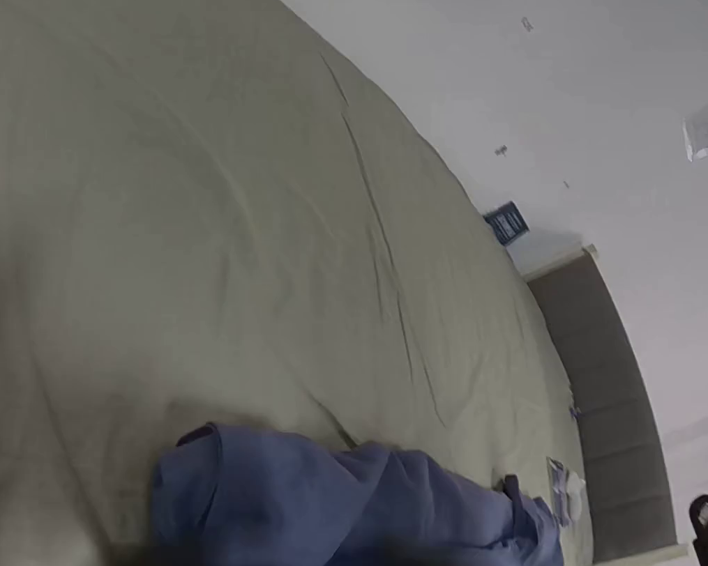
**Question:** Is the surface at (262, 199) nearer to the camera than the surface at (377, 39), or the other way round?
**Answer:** The surface at (262, 199)

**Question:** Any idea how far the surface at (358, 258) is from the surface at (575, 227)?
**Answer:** ~1.447m

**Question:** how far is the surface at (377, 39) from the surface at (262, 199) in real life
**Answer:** ~0.924m

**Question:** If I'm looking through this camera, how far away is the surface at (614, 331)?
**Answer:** ~1.224m

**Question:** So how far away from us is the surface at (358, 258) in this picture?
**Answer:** ~0.368m

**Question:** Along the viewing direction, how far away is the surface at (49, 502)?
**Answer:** ~0.092m

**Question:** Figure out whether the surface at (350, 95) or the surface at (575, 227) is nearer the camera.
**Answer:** The surface at (350, 95)

